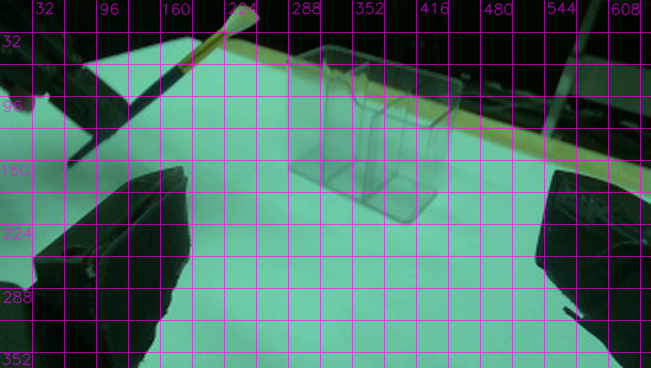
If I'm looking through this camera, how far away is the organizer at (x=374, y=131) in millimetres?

314 millimetres.

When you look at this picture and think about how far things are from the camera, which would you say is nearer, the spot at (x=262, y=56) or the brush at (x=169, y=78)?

The brush at (x=169, y=78).

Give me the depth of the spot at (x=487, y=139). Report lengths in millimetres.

503 millimetres.

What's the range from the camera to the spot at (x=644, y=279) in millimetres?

65 millimetres.

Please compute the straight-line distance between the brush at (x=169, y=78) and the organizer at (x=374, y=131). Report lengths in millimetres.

145 millimetres.

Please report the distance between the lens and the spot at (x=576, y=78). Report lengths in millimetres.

1519 millimetres.

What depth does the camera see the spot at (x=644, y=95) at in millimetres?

1411 millimetres.

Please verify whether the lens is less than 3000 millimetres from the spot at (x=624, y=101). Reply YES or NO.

YES.

